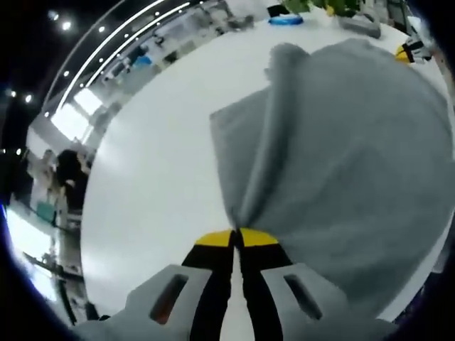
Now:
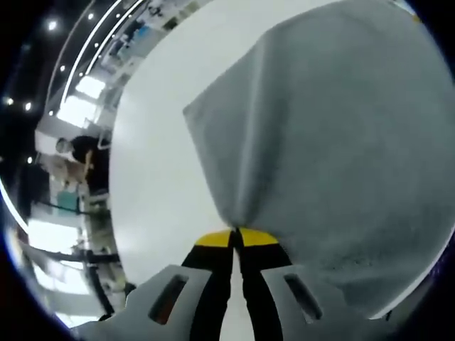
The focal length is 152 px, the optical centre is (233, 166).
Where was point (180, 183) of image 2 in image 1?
[126, 241]
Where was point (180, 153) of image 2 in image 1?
[128, 216]
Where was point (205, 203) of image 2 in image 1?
[138, 262]
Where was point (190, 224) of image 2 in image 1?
[130, 273]
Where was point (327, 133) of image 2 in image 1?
hidden
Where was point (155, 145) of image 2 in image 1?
[115, 201]
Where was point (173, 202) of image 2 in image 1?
[122, 253]
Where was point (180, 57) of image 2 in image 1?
[151, 109]
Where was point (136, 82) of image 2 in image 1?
[119, 119]
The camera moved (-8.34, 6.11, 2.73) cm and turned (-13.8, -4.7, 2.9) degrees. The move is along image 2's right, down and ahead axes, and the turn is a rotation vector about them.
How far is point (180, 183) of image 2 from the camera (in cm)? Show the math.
In image 1: (126, 241)
Lens distortion: too large to triangulate
Estimated depth ≈ 18.8 cm
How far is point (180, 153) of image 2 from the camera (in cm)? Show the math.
In image 1: (128, 216)
Lens distortion: too large to triangulate
Estimated depth ≈ 20.4 cm
